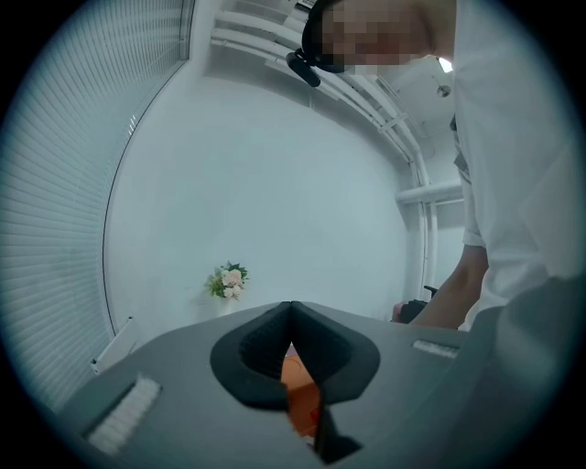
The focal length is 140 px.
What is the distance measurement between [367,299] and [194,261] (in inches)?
65.20

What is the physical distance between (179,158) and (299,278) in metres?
1.127

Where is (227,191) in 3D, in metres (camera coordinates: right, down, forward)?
(-0.403, -0.255, 0.780)

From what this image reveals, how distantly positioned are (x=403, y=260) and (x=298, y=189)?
205.7 cm

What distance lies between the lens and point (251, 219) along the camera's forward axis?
84.3cm

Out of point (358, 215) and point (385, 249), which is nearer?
point (358, 215)

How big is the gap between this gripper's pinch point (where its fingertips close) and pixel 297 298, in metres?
0.947

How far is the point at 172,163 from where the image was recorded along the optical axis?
2.022ft

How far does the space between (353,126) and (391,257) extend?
179.6cm

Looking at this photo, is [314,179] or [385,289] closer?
[314,179]

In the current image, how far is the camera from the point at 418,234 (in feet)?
5.698

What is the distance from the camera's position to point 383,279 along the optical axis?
59.95 inches

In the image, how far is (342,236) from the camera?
1195 millimetres

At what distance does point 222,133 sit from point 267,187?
0.502 meters

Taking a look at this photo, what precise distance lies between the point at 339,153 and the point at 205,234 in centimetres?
136.7

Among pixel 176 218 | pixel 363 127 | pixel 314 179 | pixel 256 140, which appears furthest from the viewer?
pixel 363 127

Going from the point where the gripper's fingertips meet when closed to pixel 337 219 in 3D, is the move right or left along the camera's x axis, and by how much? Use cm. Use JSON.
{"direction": "right", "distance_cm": 37.4}

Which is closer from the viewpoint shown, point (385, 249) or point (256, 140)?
point (256, 140)

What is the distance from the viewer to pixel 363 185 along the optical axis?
1387mm

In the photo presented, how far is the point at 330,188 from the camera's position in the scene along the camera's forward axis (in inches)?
45.29

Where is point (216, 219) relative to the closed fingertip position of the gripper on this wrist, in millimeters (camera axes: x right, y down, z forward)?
(-459, -137, 638)

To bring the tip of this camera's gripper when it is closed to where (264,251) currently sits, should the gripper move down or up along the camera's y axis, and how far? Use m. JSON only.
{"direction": "down", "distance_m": 0.061}

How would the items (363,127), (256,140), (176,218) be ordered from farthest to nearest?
1. (363,127)
2. (256,140)
3. (176,218)

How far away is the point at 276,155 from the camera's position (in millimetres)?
937

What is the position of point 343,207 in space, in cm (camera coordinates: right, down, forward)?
(46.2, -24.1, 122.0)

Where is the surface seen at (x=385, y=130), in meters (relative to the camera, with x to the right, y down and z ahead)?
(1.151, -1.288, 1.295)

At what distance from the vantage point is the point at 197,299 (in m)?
0.668
